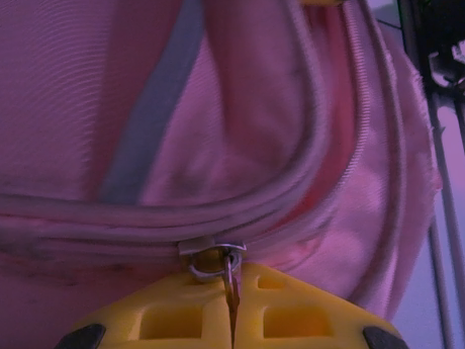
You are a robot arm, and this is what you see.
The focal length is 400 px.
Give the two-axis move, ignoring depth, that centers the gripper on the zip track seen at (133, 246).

2.1 centimetres to the left and 1.1 centimetres up

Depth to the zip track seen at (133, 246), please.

8.9 centimetres

